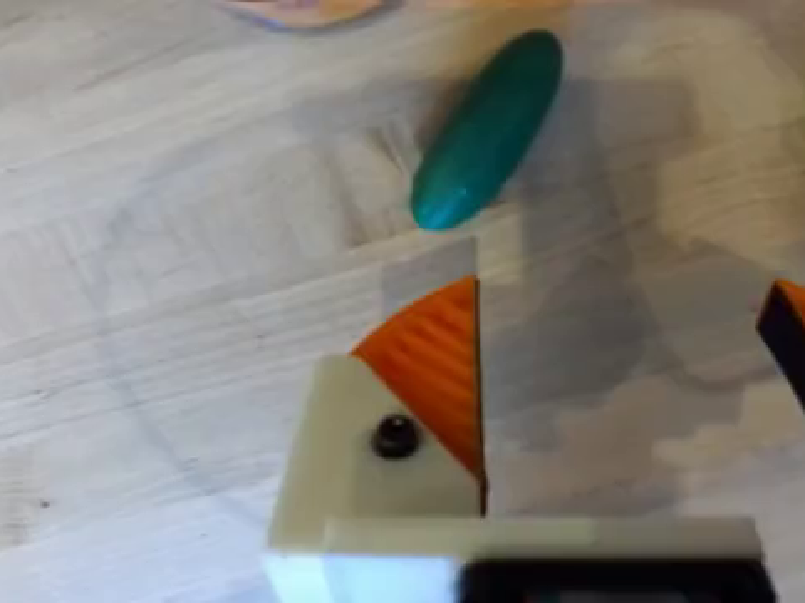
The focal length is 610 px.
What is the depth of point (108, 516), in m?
0.28
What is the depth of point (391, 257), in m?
0.27
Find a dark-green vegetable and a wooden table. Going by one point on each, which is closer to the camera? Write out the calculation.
Dark-green vegetable: at (487, 128), depth ≈ 24.3 cm
Wooden table: at (145, 285), depth ≈ 27.1 cm
Depths: 24.3 < 27.1
Closer to the camera: dark-green vegetable
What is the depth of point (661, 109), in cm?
26.8
